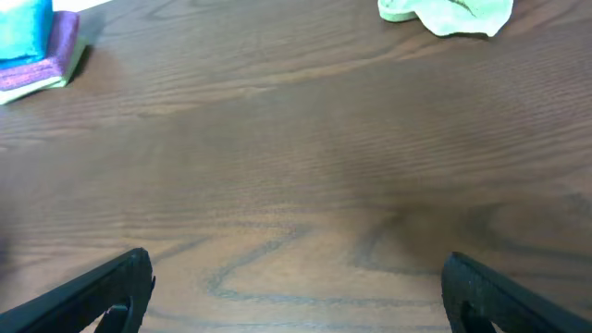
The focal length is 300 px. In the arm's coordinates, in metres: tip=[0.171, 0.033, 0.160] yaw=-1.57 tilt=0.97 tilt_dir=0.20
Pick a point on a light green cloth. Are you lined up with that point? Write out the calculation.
Light green cloth: pixel (449, 17)
Spot straight below the gripper: (354, 309)
Error right in the image ≈ 0.130 m
Error up in the image ≈ 0.284 m
Image right, in the arm's axes = (cos(yaw), sin(yaw)) = (cos(-1.57), sin(-1.57)) = (0.001, -1.000)
Image up, in the arm's axes = (-sin(yaw), cos(yaw)) = (1.000, 0.001)
Move = error right × image right + error up × image up = 0.130 × (0.001, -1.000) + 0.284 × (1.000, 0.001) = (0.284, -0.130) m
New position = tip + move = (0.171, 0.033) + (0.284, -0.130) = (0.455, -0.097) m
Length of the move = √(0.284² + (-0.130)²) = 0.312 m
Lined up (within 0.02 m)? 0.312 ≥ 0.02, so no
